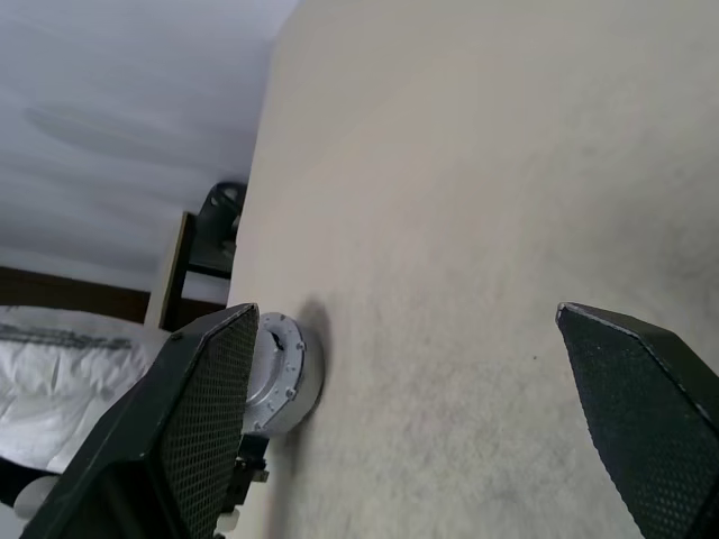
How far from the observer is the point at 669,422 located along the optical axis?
67mm

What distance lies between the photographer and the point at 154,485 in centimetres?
5.7

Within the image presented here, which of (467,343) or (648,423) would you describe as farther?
(467,343)

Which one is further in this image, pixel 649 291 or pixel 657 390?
pixel 649 291

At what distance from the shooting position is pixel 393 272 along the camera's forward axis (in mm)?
278

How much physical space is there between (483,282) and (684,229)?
0.086 m

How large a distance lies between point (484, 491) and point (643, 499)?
12.2 cm

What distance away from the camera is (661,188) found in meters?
0.145

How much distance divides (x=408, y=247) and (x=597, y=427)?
18.9cm

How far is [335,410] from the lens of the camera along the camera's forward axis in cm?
30.1

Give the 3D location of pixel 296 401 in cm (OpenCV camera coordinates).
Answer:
(-4.0, 9.0, 30.4)

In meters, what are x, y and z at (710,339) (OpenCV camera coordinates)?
(0.101, 0.019, 0.124)

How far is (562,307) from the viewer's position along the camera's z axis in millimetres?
101

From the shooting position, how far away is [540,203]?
19.0 centimetres

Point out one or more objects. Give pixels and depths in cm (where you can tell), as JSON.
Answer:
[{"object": "dark stand", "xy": [219, 230]}, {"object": "flat grey lid", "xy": [271, 362], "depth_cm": 30.3}]

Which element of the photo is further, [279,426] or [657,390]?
[279,426]

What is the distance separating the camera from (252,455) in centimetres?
29.4

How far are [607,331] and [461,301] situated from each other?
0.448ft
